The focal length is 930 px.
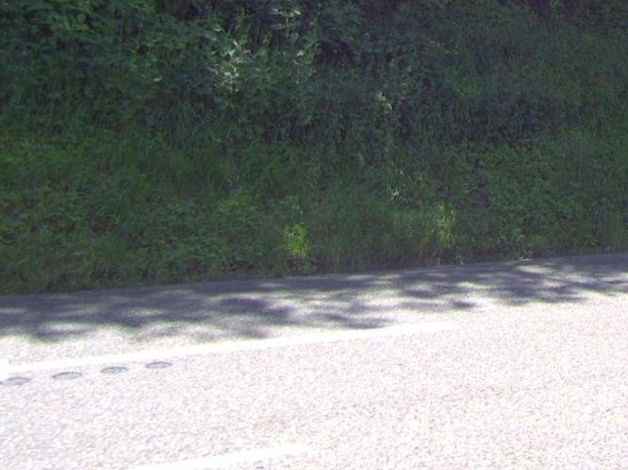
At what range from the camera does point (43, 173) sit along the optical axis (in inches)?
393

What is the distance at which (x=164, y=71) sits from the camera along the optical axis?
446 inches

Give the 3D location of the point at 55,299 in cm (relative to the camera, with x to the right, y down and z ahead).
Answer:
(-231, 53, 899)

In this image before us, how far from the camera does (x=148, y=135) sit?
10665 millimetres

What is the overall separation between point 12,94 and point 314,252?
142 inches

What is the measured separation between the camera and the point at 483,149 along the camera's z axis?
483 inches

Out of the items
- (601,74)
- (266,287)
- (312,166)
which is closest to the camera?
(266,287)

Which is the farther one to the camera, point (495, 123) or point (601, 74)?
point (601, 74)

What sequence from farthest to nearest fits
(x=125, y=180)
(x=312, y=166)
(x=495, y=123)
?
(x=495, y=123), (x=312, y=166), (x=125, y=180)

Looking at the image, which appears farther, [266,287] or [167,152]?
[167,152]

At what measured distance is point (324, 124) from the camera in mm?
11394

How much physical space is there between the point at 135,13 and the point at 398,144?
3685 millimetres

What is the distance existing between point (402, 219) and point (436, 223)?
41 centimetres

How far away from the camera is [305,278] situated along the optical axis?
9.44 m

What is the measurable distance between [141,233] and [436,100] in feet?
14.8

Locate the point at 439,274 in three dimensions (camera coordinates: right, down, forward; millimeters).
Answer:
(1335, 403, 9831)

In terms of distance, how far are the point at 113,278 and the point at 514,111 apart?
6.01 meters

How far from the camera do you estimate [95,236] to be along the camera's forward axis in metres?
9.63

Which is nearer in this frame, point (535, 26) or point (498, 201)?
point (498, 201)

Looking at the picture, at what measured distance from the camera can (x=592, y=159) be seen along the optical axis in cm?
1242

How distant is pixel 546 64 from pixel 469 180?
2.98 meters

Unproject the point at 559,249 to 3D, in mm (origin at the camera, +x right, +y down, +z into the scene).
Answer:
(2964, 182, 11101)

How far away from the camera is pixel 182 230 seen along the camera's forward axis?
32.6 feet
